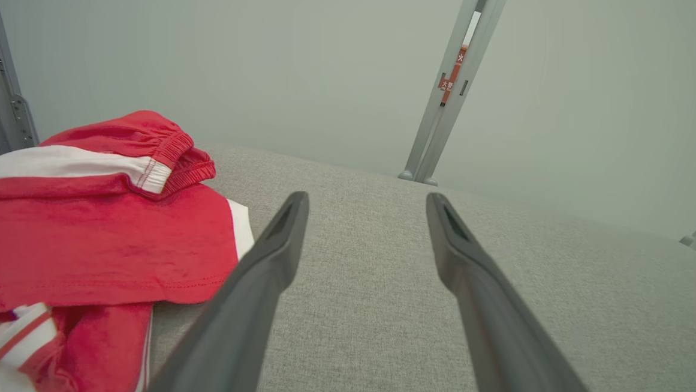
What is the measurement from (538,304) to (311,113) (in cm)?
59.6

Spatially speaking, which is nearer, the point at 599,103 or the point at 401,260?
the point at 401,260

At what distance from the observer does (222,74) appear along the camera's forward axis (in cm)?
66.8

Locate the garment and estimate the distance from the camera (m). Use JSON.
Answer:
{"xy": [94, 243], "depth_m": 0.184}

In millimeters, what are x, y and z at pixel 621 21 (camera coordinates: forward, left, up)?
(565, -582, 369)

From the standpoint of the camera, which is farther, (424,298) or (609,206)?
(609,206)

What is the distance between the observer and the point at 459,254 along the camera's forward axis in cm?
7.8

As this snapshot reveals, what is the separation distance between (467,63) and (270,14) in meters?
0.44

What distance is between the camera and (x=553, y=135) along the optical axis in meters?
0.71

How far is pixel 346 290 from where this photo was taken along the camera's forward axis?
0.25 meters

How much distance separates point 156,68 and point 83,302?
67.7cm

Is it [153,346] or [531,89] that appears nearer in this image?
[153,346]

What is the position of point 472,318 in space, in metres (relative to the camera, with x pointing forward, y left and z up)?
(0.068, -0.029, -0.029)

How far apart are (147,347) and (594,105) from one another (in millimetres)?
913

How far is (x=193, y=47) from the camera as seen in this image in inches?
25.07

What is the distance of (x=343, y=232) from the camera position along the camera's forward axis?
0.31 meters

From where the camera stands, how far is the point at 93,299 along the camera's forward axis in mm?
164

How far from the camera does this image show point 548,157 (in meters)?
0.74
